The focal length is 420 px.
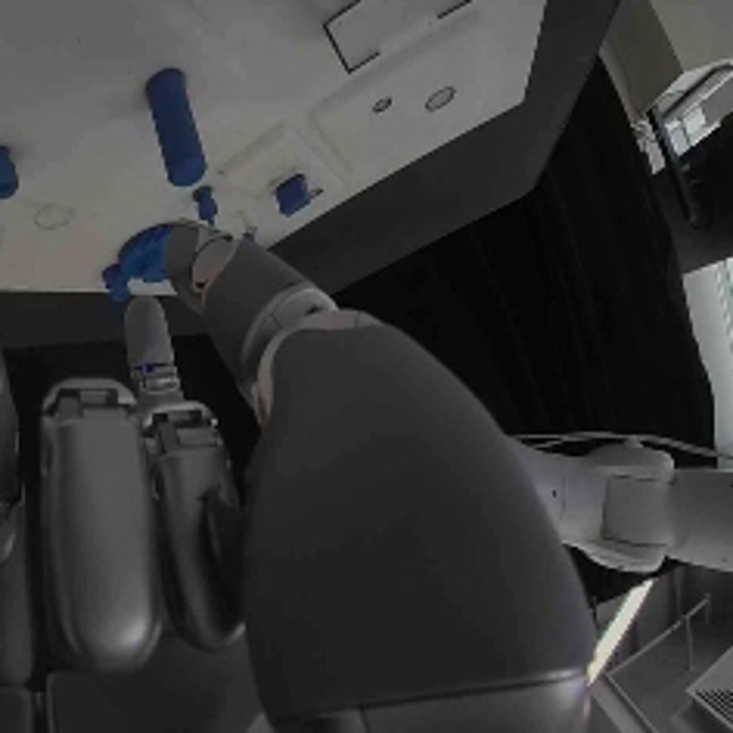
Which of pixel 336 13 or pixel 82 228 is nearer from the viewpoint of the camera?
pixel 336 13

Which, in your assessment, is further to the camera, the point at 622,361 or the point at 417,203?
the point at 622,361

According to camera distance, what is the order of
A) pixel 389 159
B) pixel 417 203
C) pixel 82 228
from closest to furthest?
1. pixel 82 228
2. pixel 389 159
3. pixel 417 203

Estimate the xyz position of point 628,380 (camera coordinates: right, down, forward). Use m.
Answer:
(0.911, 0.034, 1.330)

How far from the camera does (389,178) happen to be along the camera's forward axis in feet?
1.30

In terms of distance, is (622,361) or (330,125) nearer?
(330,125)

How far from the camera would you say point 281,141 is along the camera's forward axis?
23.8cm

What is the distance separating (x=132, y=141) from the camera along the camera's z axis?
157mm

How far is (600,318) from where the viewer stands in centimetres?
135.5

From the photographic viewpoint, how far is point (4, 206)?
152 millimetres

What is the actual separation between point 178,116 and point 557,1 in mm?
245

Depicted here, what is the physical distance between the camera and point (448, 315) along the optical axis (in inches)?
54.69

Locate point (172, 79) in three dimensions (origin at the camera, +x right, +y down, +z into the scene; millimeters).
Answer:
(-71, -92, 135)

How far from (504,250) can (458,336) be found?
29.4cm

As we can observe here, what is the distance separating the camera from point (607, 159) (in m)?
1.33

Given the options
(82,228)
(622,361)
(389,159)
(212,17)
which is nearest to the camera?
(212,17)

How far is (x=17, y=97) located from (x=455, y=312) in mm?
1355

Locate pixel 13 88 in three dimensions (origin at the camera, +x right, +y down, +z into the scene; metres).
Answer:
(-0.114, -0.080, 0.095)

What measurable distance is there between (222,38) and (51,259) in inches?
7.11

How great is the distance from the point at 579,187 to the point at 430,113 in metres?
1.33

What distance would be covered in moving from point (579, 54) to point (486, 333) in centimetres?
109.6

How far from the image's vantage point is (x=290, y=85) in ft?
0.67

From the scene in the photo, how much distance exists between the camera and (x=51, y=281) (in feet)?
0.81
